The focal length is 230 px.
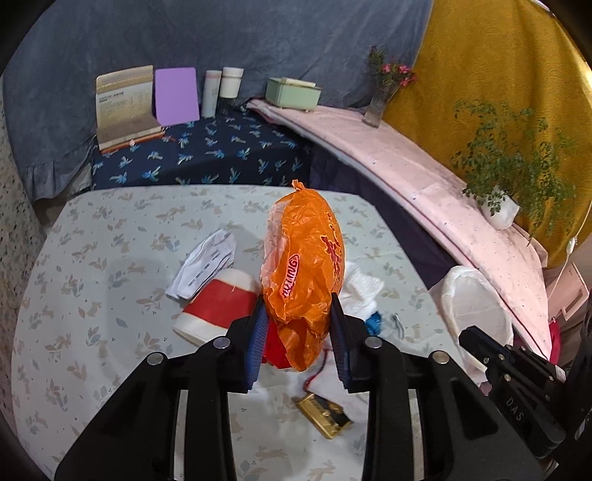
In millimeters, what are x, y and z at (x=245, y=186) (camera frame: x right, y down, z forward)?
(-99, -104, 427)

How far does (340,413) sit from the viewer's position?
18.1 cm

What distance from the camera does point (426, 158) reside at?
909 mm

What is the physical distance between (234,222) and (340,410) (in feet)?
0.982

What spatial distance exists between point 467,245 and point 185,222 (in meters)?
0.597

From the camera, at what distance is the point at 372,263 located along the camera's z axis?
36.3 cm

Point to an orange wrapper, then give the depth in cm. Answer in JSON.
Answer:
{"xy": [305, 266], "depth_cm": 11.9}

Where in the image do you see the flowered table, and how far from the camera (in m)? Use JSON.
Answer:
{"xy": [111, 229], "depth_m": 0.276}

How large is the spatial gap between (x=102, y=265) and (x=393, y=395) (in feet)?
1.147

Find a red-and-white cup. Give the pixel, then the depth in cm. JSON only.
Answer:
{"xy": [218, 303], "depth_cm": 21.3}

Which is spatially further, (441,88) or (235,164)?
(441,88)

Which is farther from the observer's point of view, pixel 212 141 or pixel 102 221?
pixel 212 141

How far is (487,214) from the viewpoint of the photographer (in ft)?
2.084

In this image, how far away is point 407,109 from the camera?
974mm

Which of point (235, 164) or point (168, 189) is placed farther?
point (235, 164)

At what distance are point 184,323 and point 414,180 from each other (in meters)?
0.694

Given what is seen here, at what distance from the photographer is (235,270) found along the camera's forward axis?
23.6 cm

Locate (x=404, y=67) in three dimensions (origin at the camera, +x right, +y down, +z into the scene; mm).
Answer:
(509, -813, 752)

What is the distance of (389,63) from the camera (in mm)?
775

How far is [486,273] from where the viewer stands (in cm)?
39.9
